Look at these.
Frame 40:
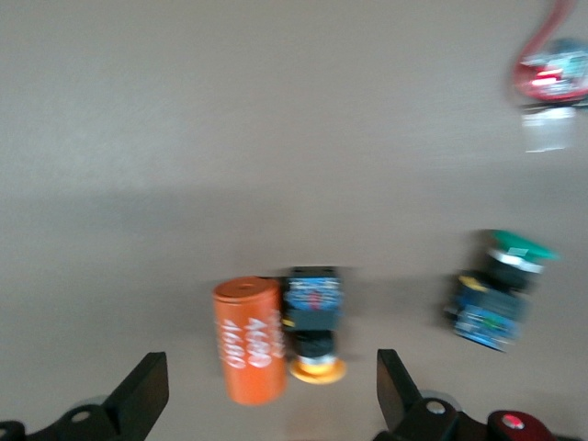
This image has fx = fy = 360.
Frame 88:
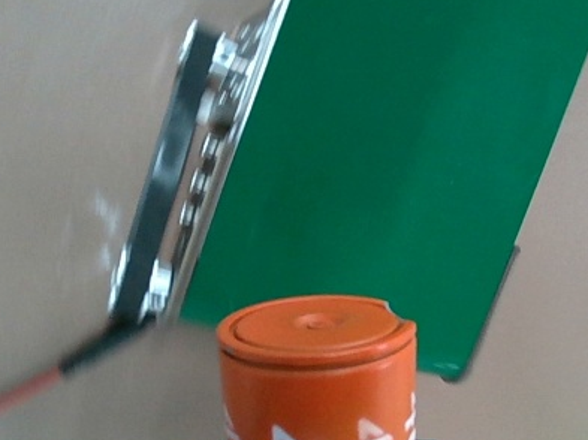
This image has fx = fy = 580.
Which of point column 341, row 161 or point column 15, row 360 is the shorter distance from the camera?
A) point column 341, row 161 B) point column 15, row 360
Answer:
A
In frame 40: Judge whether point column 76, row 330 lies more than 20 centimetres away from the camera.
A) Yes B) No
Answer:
A
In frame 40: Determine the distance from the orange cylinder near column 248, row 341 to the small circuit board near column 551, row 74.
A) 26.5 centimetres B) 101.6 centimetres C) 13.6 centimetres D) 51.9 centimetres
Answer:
A
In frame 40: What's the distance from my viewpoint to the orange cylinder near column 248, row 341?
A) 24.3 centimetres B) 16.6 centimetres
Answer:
A
